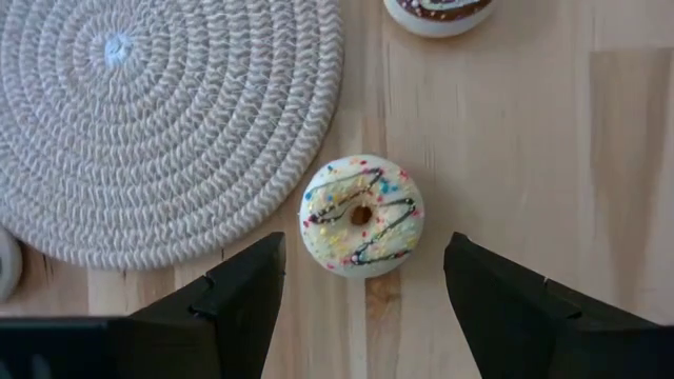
Between pixel (538, 324) and pixel (96, 233), the lens is nearest to pixel (538, 324).
The estimated depth of pixel (212, 66) from the camera is 14.4 cm.
Along the camera's viewing axis, pixel (568, 227) is 14.2 cm out.
Measured in 3D, the distance from pixel (96, 233) to pixel (568, 227) is 20.2 cm.
The camera's distance to pixel (257, 86) comes out to 14.3 cm.
The distance of pixel (340, 225) from pixel (292, 43) is about 7.8 cm.
The depth of pixel (340, 225) is 13.1 cm.
Pixel (292, 43) has a depth from the camera of 14.2 cm.
